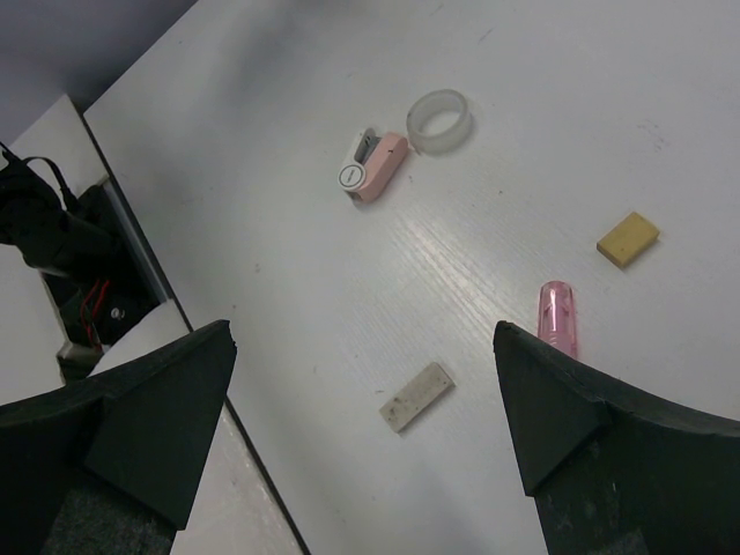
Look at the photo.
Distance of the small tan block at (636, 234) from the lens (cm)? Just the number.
29.7
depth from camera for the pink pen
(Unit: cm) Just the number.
30.2
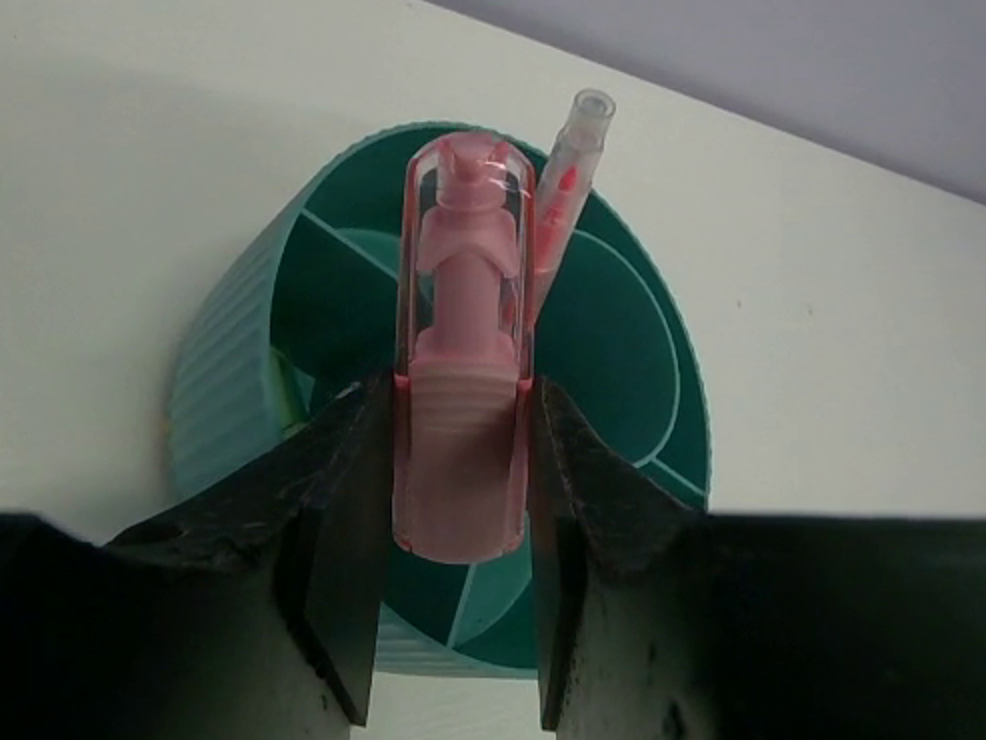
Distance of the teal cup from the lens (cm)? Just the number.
21.9
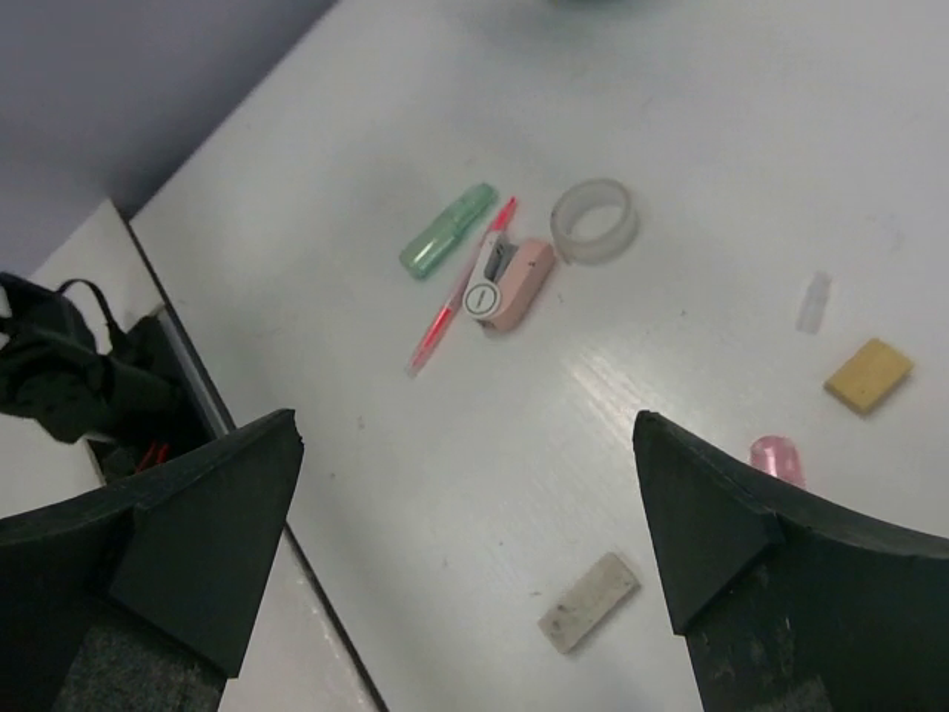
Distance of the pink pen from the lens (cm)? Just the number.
40.1
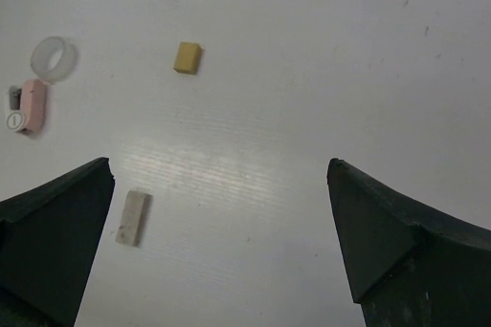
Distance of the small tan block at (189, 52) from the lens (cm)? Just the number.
41.1
